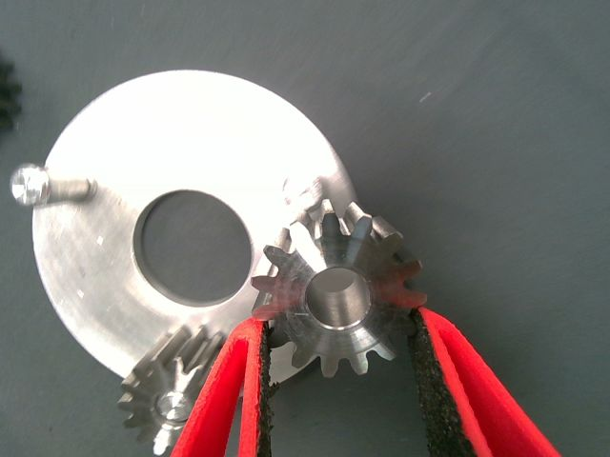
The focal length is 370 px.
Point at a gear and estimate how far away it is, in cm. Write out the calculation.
Position in the image: (339, 268)
Opposite edges: (289, 228), (392, 357)
Apparent span = sqrt((392 - 289)**2 + (357 - 228)**2) = 165 px
Physical span ~ 4.1 cm
Depth = focal length * physical span / apparent span = 370 * 4.1 / 165 = 9.2 cm
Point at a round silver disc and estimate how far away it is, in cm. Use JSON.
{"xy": [206, 132], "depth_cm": 13.9}
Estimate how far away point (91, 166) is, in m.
0.143
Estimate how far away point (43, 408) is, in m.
0.173
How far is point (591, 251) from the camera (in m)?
0.146
